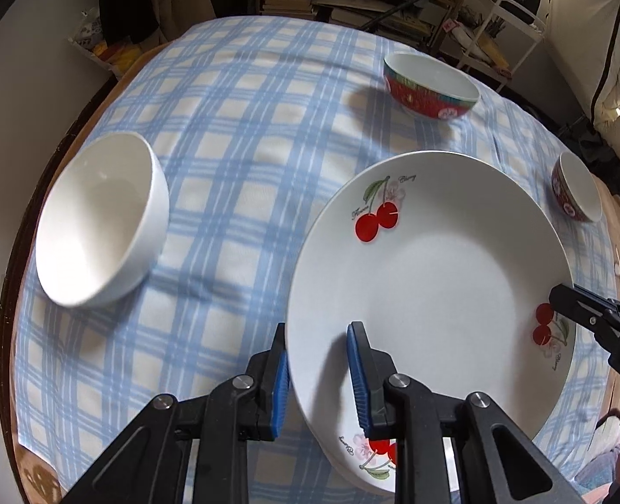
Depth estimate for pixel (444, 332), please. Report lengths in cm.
approx. 13.2 centimeters

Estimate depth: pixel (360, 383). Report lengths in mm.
approx. 80 millimeters

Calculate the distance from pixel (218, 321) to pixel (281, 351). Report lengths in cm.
approx. 10.1 centimeters

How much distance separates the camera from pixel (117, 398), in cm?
approx. 15.1 centimeters

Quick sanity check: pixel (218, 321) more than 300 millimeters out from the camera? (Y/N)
N

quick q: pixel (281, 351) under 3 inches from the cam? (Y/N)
N

